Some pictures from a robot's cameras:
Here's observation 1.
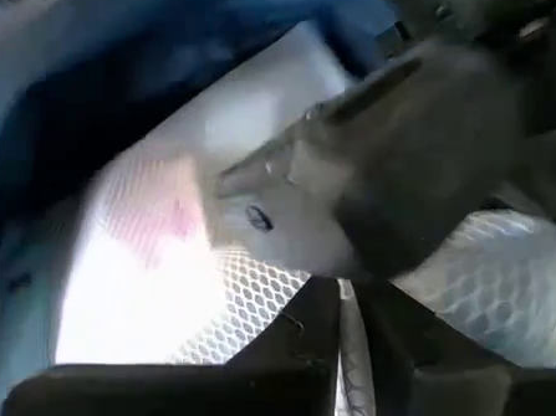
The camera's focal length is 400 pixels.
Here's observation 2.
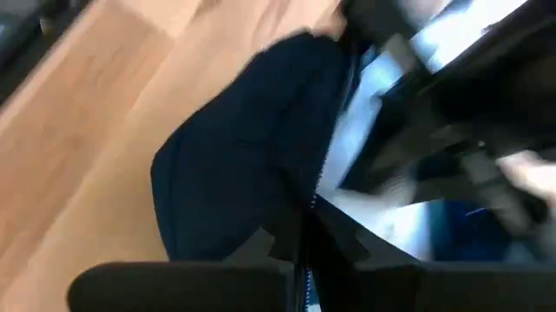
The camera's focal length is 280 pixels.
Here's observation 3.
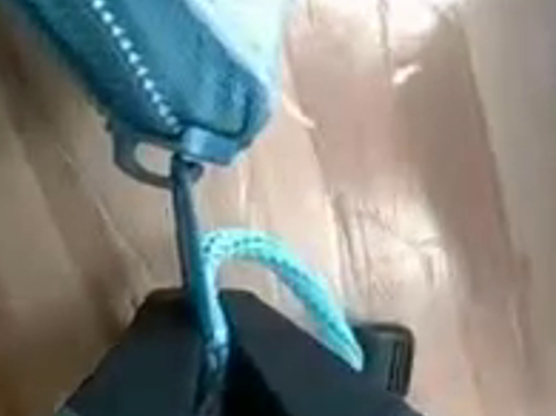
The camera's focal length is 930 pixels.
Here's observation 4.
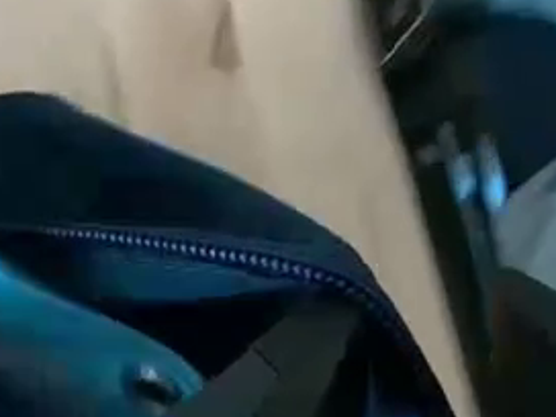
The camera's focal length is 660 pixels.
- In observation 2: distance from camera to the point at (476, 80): 5.0 inches
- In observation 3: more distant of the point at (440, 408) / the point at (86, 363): the point at (440, 408)
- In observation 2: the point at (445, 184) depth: 6.2 inches
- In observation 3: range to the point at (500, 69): 6.7 inches
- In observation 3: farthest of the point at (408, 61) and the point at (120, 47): the point at (408, 61)
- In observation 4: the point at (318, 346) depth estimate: 2.9 inches
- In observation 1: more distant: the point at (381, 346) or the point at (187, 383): the point at (381, 346)
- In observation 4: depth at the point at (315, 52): 10.6 inches
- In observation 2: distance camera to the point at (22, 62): 6.4 inches
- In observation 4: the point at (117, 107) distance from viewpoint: 9.7 inches
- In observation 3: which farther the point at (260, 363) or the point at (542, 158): the point at (542, 158)
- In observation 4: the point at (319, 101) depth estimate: 10.3 inches
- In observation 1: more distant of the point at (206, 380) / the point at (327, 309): the point at (327, 309)
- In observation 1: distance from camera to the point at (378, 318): 2.8 inches
